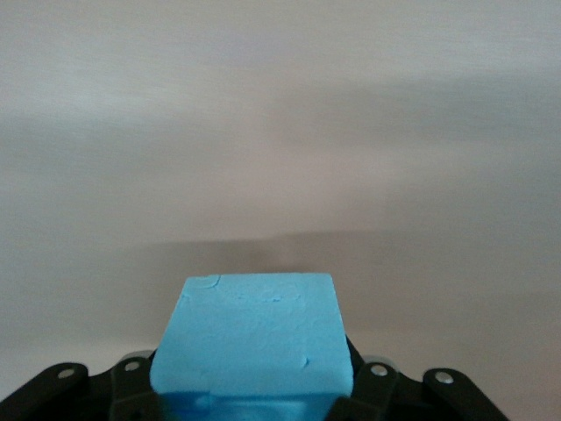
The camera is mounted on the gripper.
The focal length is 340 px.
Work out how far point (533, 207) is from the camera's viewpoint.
Approximately 198 millimetres.
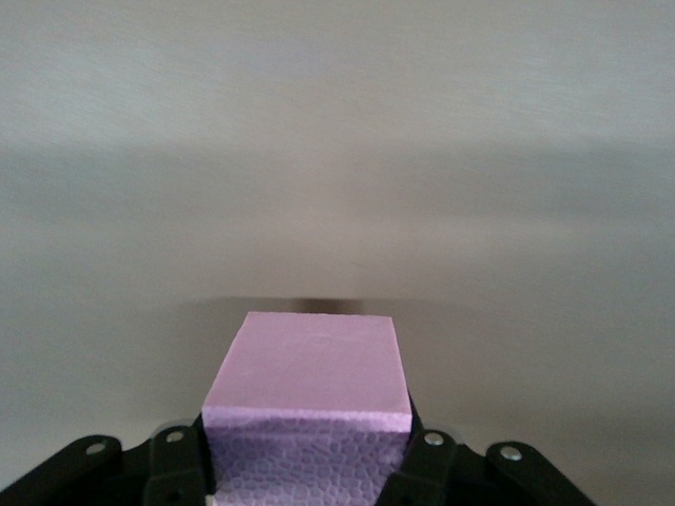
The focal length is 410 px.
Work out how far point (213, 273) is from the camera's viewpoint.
Approximately 194 millimetres.
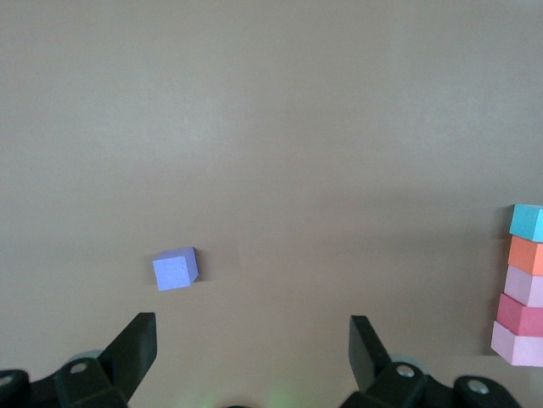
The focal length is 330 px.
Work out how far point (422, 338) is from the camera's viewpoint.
Approximately 679 millimetres.
